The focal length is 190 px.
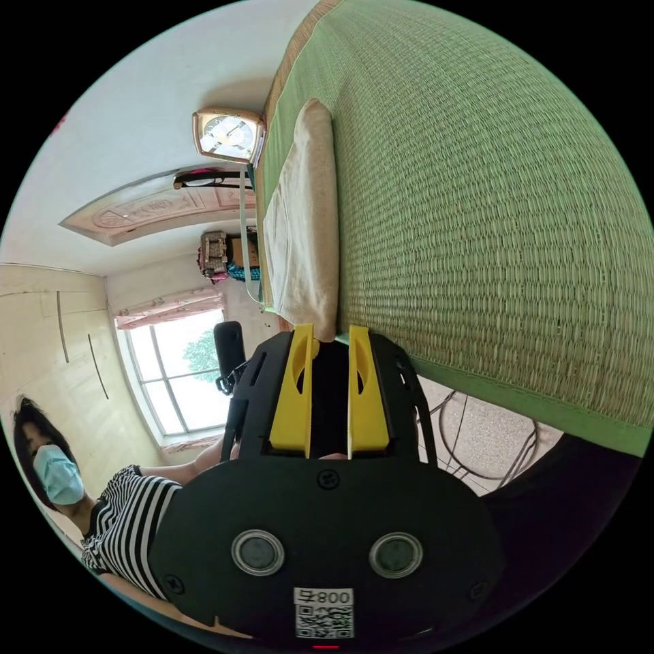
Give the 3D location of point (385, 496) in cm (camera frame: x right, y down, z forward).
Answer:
(1.5, 4.5, 4.0)

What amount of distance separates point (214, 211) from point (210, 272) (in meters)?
0.792

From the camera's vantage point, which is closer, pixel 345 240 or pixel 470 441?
pixel 345 240

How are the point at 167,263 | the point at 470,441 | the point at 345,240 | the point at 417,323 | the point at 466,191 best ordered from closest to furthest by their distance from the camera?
the point at 466,191 → the point at 417,323 → the point at 345,240 → the point at 470,441 → the point at 167,263

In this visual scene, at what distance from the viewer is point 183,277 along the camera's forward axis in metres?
2.680

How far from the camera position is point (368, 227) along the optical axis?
0.562 ft

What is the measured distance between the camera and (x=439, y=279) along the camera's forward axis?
11.4 cm

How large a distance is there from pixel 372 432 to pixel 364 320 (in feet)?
0.487

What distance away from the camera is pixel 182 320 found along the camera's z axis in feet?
9.548

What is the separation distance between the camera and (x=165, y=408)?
2.976 m

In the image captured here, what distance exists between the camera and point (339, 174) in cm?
19.9

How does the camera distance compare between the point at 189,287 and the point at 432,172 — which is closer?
the point at 432,172

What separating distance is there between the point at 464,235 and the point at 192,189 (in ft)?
6.709

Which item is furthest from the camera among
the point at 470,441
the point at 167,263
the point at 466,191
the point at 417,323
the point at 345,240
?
the point at 167,263

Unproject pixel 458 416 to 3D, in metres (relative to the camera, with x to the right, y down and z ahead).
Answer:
(0.589, 0.386, 0.712)

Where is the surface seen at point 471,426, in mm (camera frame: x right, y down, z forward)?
(627, 416, 651)

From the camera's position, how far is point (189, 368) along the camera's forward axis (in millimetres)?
3123

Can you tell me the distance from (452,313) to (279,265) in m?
0.411

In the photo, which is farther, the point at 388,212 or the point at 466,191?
the point at 388,212

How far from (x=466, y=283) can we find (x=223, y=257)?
2.781 m

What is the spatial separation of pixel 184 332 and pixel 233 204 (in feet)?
8.180

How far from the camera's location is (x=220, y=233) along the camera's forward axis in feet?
6.994

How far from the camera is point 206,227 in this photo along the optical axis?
1930 millimetres
